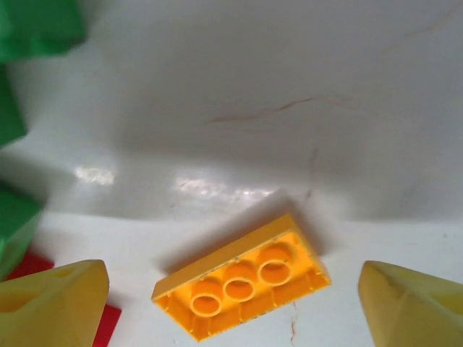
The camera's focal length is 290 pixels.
claw tip to the green lego at pixel <11, 126> distance (millimeters)	86
fingertips → the yellow brick at pixel <270, 267> (millimeters)	22
hand lateral shift for the glossy hollow green brick at pixel <19, 211> (millimeters)	left by 77
fingertip advance needed to reach the glossy hollow green brick at pixel <19, 211> (millimeters)	14
